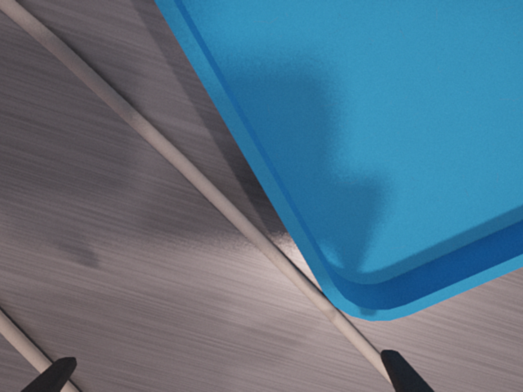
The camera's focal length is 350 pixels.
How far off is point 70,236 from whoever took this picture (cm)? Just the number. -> 14.0
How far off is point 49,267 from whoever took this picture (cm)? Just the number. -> 14.5
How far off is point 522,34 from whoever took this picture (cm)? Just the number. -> 10.9
